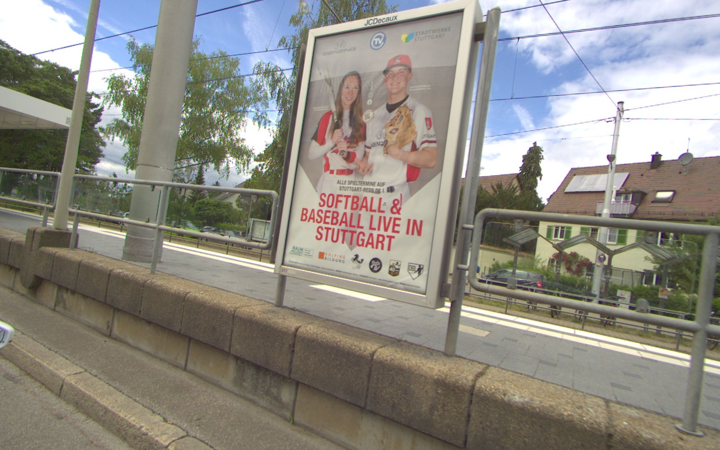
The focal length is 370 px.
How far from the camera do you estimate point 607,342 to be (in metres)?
8.96

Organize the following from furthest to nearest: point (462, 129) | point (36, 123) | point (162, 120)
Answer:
point (36, 123), point (162, 120), point (462, 129)

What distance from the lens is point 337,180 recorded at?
8.74 feet

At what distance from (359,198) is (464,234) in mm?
756

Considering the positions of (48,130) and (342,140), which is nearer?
(342,140)

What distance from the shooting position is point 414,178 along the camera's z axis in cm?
238

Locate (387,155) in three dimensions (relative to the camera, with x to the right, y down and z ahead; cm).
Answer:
(17, -51, 249)

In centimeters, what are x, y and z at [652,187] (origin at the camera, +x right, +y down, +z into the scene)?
(2338, -367, 2973)

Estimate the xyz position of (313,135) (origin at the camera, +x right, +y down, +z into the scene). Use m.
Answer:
(-0.37, -0.73, 2.82)

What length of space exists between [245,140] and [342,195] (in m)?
31.0

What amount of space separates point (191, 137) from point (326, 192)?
1072 inches

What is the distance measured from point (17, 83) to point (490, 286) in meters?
55.1

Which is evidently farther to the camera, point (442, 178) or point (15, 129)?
point (15, 129)

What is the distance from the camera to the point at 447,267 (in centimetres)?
225

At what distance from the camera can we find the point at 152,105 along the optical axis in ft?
14.2

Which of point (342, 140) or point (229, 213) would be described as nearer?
point (342, 140)

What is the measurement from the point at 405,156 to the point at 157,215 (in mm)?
3385

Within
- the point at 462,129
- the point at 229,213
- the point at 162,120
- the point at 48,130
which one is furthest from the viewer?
the point at 229,213

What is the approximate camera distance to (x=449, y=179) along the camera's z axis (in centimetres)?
226

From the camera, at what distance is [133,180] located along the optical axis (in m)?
4.28

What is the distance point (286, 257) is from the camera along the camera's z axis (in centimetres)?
280

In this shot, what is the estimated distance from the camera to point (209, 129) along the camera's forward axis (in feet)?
86.3

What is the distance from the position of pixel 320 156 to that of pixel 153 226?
272cm
